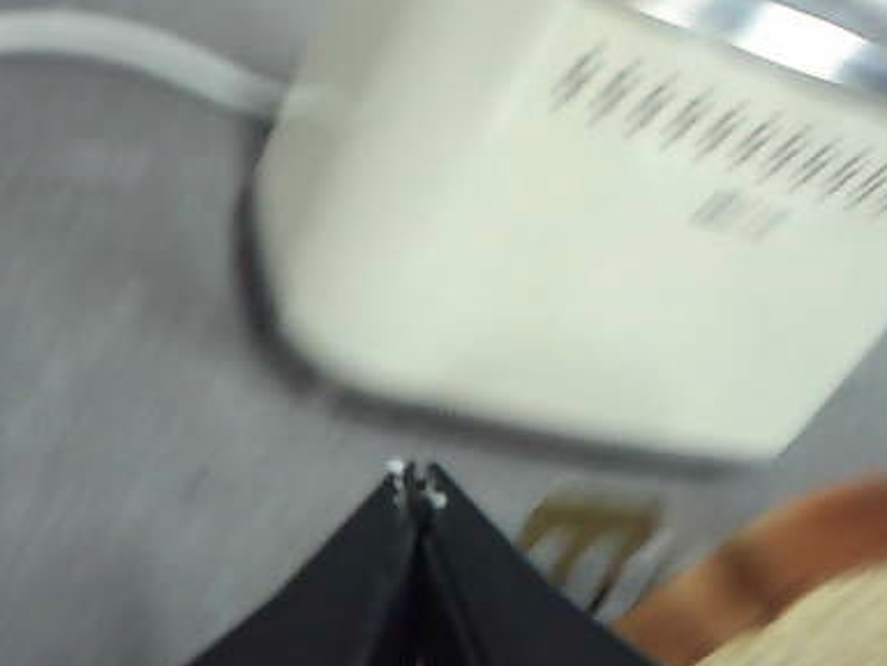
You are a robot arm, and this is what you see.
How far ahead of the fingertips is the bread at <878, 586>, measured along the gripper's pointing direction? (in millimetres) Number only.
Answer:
59
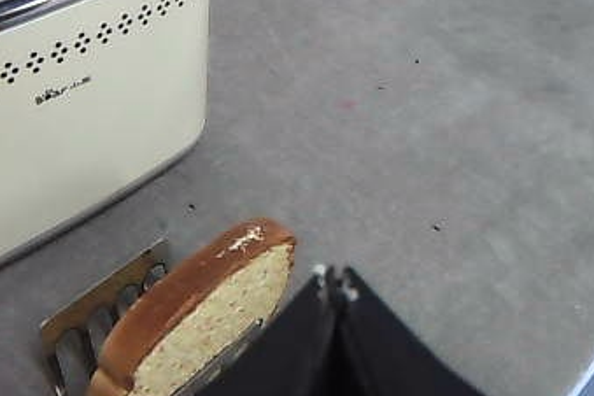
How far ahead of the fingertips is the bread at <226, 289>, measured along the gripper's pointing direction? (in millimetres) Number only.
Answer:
173
